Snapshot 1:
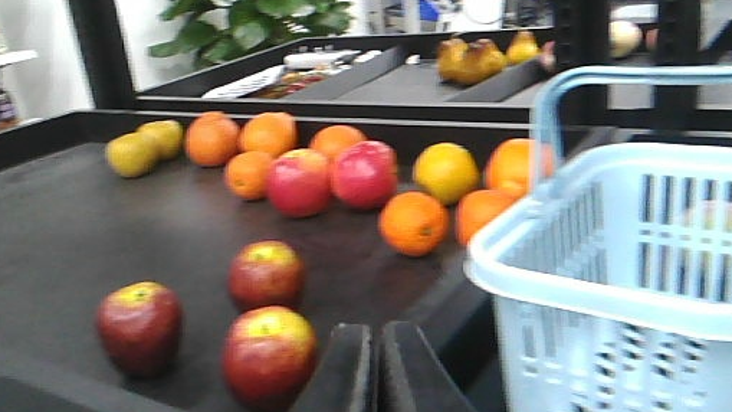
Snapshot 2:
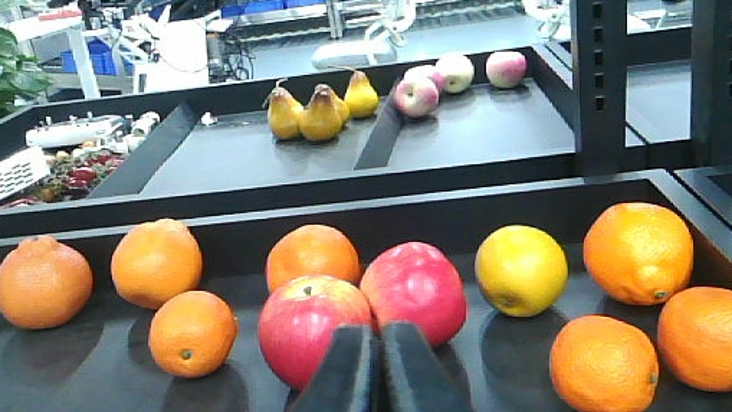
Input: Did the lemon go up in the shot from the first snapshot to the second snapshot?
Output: no
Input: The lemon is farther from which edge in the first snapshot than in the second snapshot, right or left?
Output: right
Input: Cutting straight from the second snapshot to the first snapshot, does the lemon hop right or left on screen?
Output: left
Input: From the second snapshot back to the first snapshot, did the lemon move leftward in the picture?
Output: yes
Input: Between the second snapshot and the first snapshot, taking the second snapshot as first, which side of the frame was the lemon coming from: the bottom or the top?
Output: the bottom
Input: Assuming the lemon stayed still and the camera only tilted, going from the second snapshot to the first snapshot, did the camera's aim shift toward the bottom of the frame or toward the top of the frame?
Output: toward the bottom of the frame
